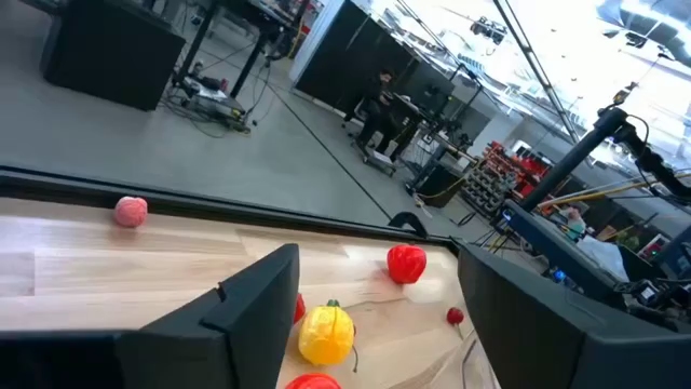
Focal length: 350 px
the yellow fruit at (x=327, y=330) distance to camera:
0.281 m.
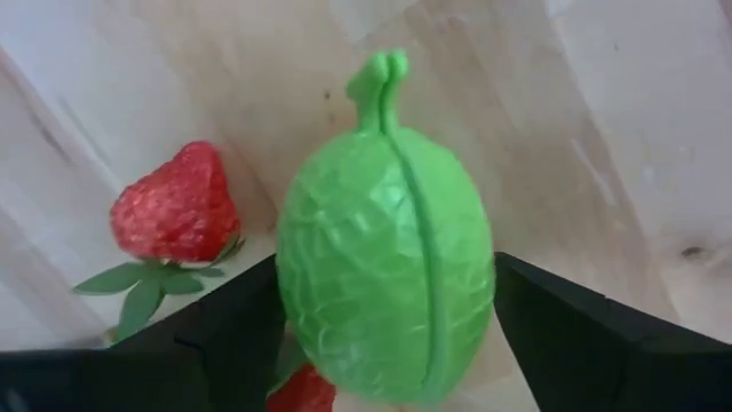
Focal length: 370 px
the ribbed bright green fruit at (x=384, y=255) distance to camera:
0.072 m.
